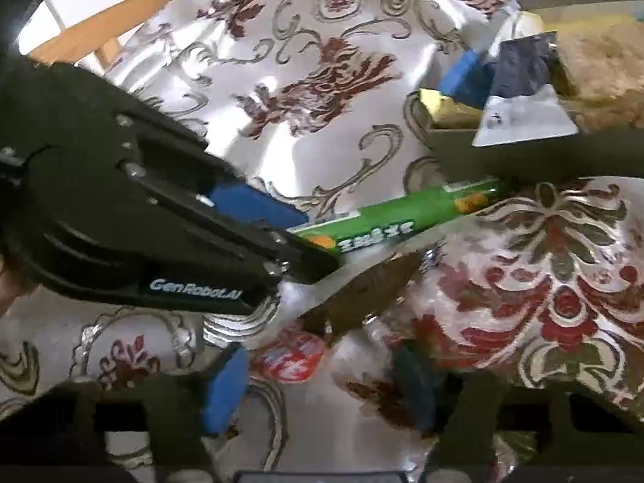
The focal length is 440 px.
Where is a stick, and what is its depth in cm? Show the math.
Pixel: (409, 208)
Endpoints: (395, 198), (407, 238)
Size in the image = √((407 − 395)² + (238 − 198)²) = 42 px
Real size ≈ 1.9 cm
Distance from the camera = focal length × real size / size in the image = 440 × 1.9 / 42 = 19.9 cm
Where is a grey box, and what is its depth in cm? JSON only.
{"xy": [612, 154], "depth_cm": 15.9}
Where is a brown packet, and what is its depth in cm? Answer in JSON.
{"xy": [361, 291], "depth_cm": 17.4}
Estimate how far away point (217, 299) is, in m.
0.127
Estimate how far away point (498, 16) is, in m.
0.344
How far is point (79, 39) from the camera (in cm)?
52.8
